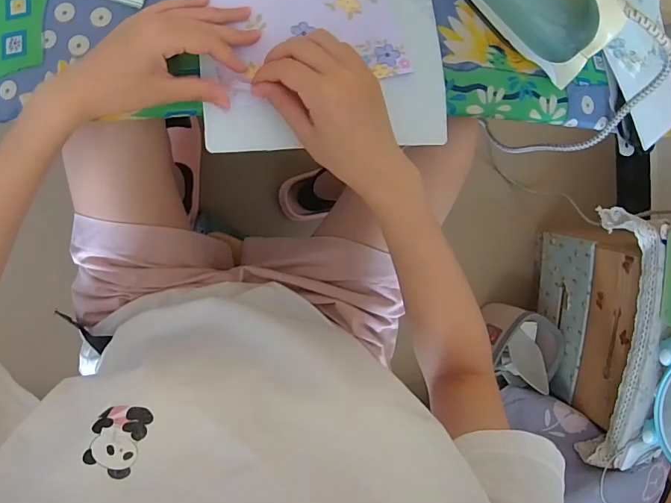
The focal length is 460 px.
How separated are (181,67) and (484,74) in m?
0.26

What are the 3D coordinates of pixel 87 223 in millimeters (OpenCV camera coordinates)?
(-258, -29, 431)

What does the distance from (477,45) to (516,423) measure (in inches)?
28.36

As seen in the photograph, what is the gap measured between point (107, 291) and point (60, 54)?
269mm

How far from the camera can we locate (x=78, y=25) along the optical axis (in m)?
0.29

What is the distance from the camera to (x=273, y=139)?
1.144ft

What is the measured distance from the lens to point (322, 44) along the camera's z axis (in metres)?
0.30

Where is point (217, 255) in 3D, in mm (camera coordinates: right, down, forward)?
(-151, 6, 575)

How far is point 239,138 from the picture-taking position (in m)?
0.34

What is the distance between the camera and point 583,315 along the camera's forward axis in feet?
2.77

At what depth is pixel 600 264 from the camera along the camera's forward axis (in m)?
0.79

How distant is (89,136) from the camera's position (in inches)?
14.93

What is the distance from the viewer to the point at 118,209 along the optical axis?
17.17 inches

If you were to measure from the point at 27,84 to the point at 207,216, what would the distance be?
514 millimetres

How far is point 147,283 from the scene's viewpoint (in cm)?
45.8

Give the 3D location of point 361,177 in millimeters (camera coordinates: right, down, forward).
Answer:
(19, -50, 317)
